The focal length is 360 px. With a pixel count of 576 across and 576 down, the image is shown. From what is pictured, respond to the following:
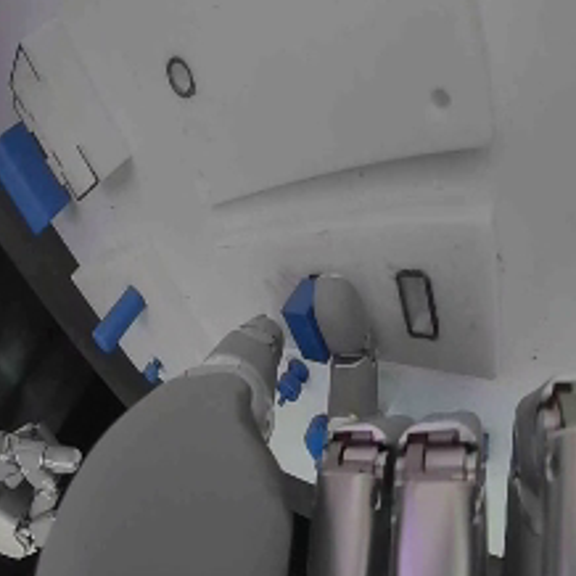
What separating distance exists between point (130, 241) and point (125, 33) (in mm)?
124

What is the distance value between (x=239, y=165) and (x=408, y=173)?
0.183 feet

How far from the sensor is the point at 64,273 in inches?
14.56

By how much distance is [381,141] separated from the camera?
9.0 cm

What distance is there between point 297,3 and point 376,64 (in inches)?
0.89

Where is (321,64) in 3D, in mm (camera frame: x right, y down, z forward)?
(8, -46, 87)

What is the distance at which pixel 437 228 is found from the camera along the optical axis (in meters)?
0.094

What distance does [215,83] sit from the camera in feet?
0.354

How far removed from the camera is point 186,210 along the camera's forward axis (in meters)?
0.170

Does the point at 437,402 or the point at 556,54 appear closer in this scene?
the point at 556,54

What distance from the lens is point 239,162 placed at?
0.401 ft

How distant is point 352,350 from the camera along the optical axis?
124mm

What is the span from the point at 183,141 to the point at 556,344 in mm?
140

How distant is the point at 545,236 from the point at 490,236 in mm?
17

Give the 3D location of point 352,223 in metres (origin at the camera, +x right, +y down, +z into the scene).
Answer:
(0.020, -0.016, 0.112)

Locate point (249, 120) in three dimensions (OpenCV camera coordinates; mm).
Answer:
(-12, -42, 110)

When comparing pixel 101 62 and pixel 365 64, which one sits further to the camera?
pixel 101 62

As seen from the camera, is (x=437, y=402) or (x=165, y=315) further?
(x=165, y=315)

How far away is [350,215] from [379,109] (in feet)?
0.112

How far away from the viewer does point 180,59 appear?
10.9cm

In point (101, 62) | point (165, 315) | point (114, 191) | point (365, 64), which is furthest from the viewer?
point (165, 315)

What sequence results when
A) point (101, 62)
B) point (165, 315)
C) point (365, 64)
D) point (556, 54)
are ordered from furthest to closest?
point (165, 315) → point (101, 62) → point (365, 64) → point (556, 54)

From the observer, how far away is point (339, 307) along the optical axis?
0.120 meters
